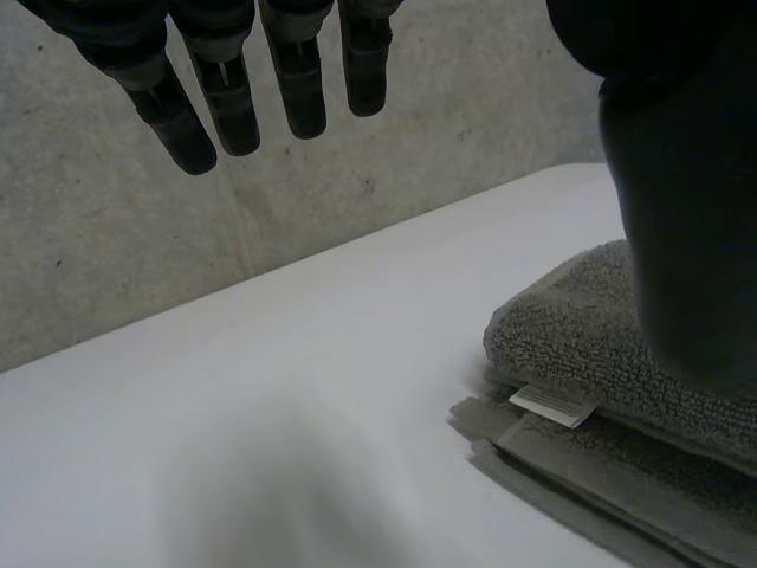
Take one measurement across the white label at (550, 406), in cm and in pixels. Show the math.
Real size ~ 1.6 cm
Opposite edges: (547, 417), (556, 390)
Size in the image = sqrt((556 - 547)**2 + (417 - 390)**2) = 28 px
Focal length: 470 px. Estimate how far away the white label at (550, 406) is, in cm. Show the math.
Distance = focal length * real size / size in the image = 470 * 1.6 / 28 = 26.9 cm
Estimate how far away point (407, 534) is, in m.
0.228
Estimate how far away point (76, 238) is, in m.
0.538
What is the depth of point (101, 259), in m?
0.555
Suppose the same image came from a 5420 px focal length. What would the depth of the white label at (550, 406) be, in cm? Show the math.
Distance = focal length * real size / size in the image = 5420 * 1.6 / 28 = 309.7 cm
